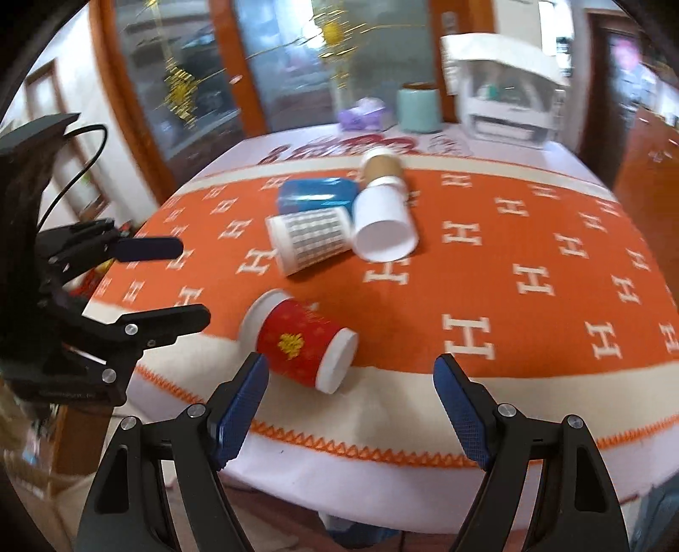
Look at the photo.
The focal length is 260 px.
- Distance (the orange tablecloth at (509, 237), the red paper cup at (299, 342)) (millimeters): 292
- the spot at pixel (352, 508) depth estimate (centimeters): 15
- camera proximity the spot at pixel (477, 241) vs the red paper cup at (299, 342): red paper cup at (299, 342)
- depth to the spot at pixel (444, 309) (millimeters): 245
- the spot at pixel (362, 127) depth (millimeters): 620
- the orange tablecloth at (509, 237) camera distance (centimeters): 29
